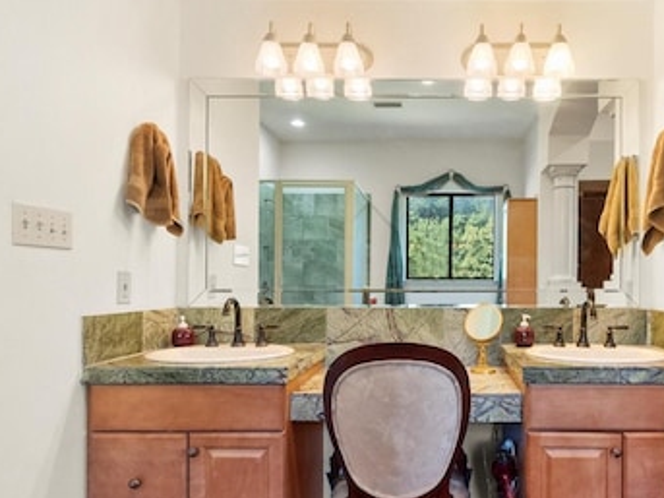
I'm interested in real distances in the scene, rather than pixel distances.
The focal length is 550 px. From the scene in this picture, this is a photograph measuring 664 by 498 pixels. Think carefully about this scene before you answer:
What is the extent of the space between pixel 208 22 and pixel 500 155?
130cm

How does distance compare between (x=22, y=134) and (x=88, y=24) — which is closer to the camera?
(x=22, y=134)

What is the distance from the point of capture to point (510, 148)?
2.23 m

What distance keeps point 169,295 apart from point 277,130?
0.80 metres

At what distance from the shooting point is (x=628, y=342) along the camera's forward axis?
6.54 ft

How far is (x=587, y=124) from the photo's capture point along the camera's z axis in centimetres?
215

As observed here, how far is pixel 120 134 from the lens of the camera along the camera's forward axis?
2016 millimetres

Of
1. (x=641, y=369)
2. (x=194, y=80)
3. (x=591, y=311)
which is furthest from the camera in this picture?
(x=194, y=80)

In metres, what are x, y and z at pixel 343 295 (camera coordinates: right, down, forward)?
(0.06, 0.20, 2.29)

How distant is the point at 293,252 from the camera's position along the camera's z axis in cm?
236

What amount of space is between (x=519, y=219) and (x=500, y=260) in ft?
0.62

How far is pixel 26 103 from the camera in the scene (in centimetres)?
161

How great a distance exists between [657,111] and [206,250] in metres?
1.90

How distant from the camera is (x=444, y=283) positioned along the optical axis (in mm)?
2217

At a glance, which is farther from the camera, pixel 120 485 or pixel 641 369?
pixel 120 485

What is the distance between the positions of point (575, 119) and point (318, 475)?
175 cm

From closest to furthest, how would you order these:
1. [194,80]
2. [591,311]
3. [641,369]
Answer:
[641,369] → [591,311] → [194,80]

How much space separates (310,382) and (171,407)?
1.42 feet

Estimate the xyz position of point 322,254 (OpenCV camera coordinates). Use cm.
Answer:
(-2, 3, 234)

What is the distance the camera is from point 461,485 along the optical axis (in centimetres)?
162

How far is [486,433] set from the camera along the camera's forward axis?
2050 millimetres

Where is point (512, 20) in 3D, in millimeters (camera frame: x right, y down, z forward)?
(731, -909, 2193)

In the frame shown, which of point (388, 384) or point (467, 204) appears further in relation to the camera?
point (467, 204)
